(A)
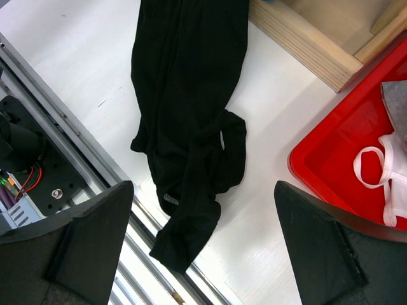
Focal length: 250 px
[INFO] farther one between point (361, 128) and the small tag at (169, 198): point (361, 128)
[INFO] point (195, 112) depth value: 32.6 centimetres
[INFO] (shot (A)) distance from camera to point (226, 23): 33.4 centimetres
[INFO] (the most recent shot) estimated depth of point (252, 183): 32.4 centimetres
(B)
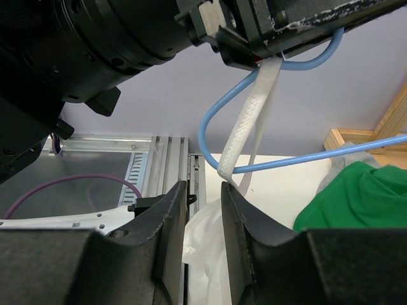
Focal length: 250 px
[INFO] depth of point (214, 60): 48.0 centimetres
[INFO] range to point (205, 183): 53.1 centimetres
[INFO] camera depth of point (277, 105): 55.8 centimetres
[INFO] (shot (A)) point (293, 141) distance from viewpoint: 33.0 centimetres
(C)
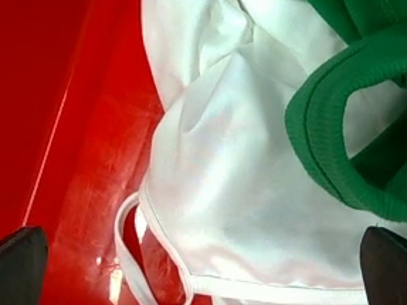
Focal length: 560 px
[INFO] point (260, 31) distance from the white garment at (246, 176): 5.5 centimetres
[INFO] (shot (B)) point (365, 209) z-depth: 42.4 centimetres
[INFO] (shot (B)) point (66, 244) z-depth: 3.3 centimetres
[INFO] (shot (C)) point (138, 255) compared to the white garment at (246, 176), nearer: the white garment at (246, 176)
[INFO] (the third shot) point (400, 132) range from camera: 20.0 centimetres
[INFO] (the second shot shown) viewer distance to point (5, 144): 14.4 centimetres
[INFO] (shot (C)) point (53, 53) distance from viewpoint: 25.3 centimetres
